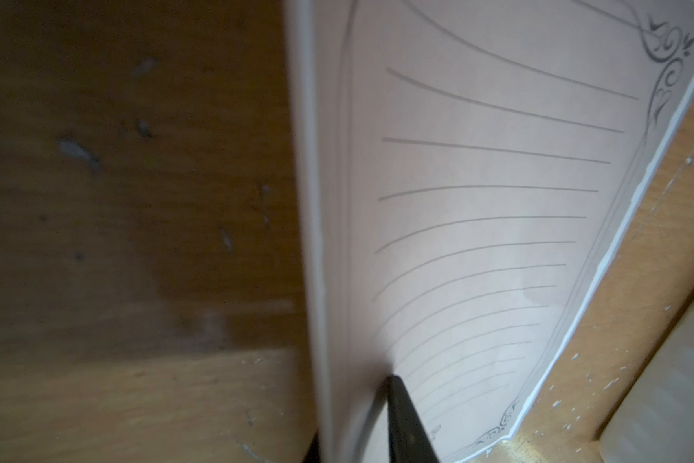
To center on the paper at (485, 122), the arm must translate right.
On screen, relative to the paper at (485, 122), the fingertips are lower.
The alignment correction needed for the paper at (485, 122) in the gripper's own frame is 4 cm to the right and 8 cm up.
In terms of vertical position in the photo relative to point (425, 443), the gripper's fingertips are further up.
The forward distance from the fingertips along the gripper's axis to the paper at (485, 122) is 2 cm.
